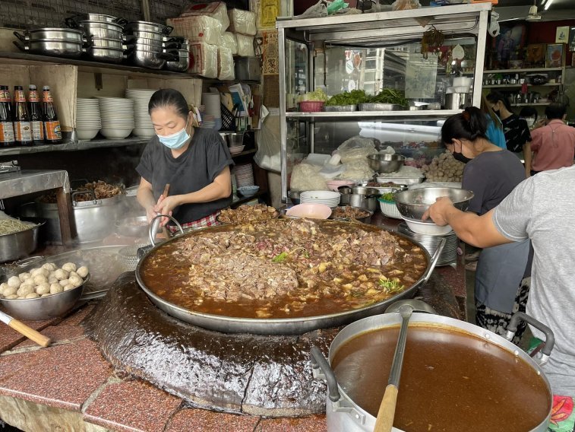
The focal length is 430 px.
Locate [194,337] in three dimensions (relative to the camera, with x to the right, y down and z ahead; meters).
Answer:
(-0.37, 0.47, 1.67)

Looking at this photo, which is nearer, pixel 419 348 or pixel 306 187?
pixel 419 348

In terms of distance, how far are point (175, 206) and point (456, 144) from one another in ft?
7.78

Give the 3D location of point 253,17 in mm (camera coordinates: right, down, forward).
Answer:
(-497, -2876, 6207)

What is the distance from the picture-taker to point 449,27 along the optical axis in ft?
16.1

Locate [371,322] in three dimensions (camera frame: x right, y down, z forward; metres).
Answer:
(0.28, 0.35, 1.40)

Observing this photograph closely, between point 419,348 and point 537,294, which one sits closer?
point 419,348

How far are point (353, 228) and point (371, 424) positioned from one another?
2.03 m

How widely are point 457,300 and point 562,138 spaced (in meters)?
6.52

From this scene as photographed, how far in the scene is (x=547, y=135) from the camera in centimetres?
752

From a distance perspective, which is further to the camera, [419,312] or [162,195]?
[162,195]

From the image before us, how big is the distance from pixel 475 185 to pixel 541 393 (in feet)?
7.78

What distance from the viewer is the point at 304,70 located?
223 inches

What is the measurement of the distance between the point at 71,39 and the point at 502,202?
3.15m

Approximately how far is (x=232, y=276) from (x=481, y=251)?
8.08ft

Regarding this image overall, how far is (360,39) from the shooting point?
17.9 ft

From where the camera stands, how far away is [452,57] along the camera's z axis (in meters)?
5.23

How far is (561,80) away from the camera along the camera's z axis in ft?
40.0

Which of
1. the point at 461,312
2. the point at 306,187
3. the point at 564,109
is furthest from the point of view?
the point at 564,109

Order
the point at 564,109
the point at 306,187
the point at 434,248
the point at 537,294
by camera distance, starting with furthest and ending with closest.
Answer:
the point at 564,109 > the point at 306,187 > the point at 434,248 > the point at 537,294

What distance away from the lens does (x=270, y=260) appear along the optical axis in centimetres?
226

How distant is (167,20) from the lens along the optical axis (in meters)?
5.24

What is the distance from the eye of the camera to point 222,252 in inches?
92.9
